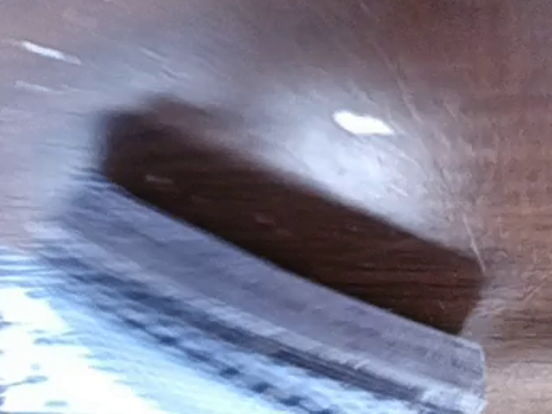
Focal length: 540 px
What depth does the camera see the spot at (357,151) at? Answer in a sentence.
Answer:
It's roughly 9.6 centimetres from the lens.
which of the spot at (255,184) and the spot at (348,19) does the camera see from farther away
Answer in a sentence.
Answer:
The spot at (255,184) is further away.
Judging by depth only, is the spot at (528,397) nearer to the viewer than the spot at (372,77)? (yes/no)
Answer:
no
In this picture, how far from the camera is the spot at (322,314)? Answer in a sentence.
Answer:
Its depth is about 10.0 centimetres.
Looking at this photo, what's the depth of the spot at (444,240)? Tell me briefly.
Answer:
About 10.2 centimetres from the camera.
